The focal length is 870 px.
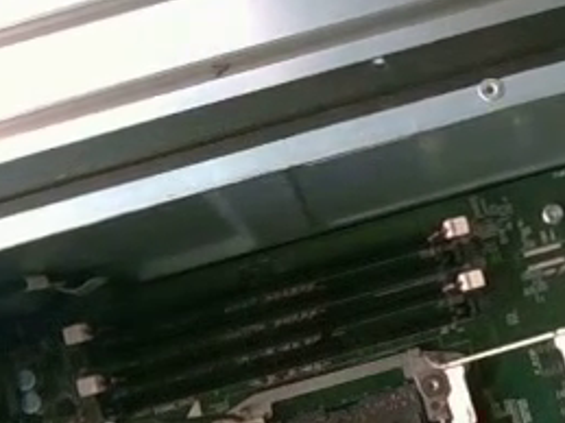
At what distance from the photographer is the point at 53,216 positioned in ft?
0.65

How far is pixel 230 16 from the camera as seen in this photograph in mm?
384

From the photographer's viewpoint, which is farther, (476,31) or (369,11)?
(369,11)

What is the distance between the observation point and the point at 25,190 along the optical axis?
0.651 ft

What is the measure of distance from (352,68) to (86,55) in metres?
0.22

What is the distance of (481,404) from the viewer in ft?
1.05

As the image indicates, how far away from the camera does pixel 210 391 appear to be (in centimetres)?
33.3

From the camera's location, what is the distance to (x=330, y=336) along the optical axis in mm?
331

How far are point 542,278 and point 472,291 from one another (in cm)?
3.1

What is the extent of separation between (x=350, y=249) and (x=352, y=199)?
40 millimetres

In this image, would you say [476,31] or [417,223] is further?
[417,223]

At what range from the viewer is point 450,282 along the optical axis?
0.33 metres

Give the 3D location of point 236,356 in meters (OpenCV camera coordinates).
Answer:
(-0.017, 0.056, 0.334)

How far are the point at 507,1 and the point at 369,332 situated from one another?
0.15 m

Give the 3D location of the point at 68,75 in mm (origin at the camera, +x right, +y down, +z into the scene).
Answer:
(-91, -57, 387)

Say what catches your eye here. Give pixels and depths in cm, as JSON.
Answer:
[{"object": "cpu cover", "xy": [553, 419], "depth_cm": 31.8}]

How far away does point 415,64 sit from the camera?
193 mm

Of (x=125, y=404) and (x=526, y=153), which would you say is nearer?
(x=526, y=153)
